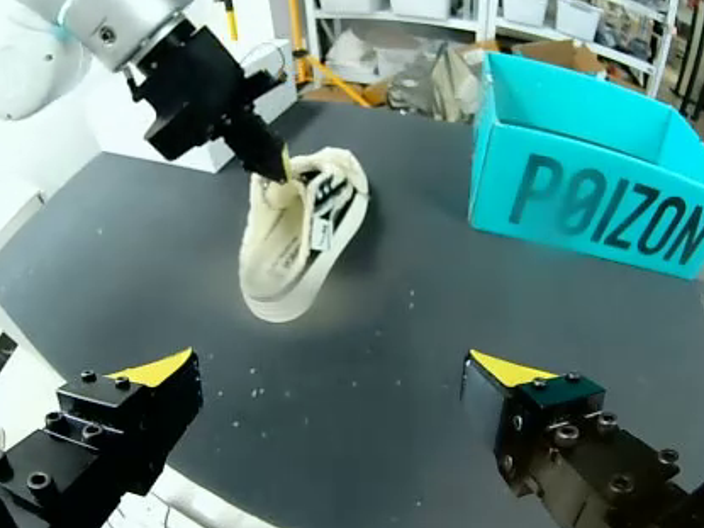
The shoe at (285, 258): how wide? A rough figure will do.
about 5 inches

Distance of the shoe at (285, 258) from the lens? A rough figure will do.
about 15 inches

